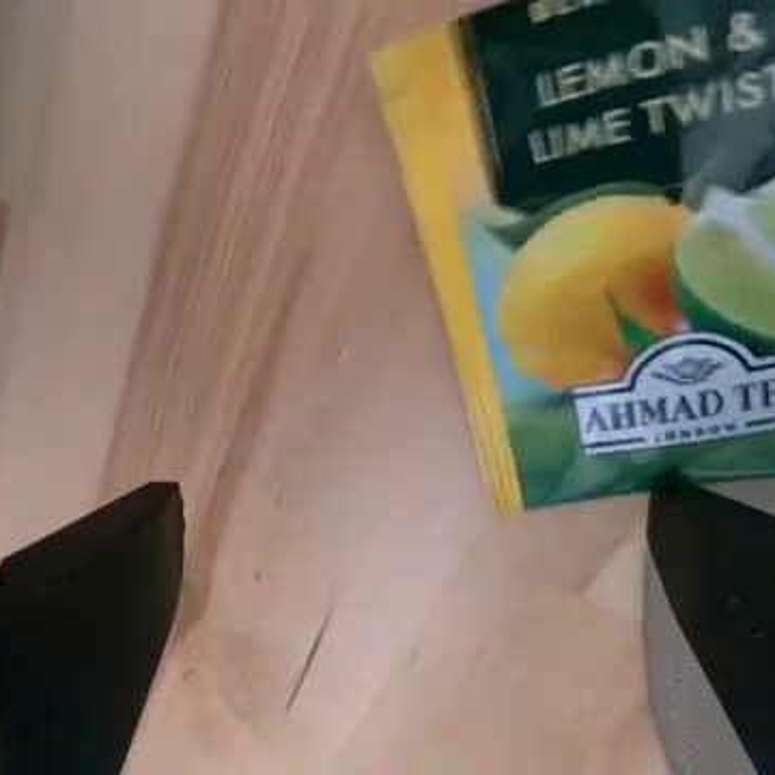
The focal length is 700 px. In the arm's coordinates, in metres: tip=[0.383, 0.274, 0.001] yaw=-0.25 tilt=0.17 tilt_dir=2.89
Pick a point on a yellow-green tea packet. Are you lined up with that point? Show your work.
Yellow-green tea packet: pixel (700, 283)
Where the gripper would land: (429, 490)
Gap right in the image ~ 0.036 m
Gap up in the image ~ 0.038 m
Image right, in the arm's axes = (cos(yaw), sin(yaw)) = (cos(-0.25), sin(-0.25)) = (0.969, -0.247)
Image up, in the arm's axes = (-sin(yaw), cos(yaw)) = (0.247, 0.969)
Move = gap right * image right + gap up * image up = 0.036 * (0.969, -0.247) + 0.038 * (0.247, 0.969) = (0.044, 0.028) m
New position = tip + move = (0.383, 0.274) + (0.044, 0.028) = (0.427, 0.302) m
Length of the move = sqrt(0.044**2 + 0.028**2) = 0.052 m
Lined up (within 0.02 m)? 0.052 >= 0.02, so no
